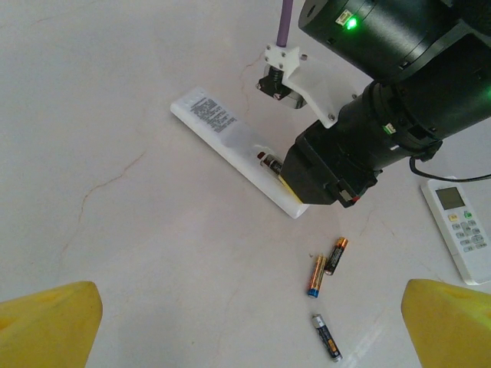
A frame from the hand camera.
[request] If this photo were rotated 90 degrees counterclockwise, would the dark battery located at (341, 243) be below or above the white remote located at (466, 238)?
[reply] below
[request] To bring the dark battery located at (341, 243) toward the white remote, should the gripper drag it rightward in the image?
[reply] yes
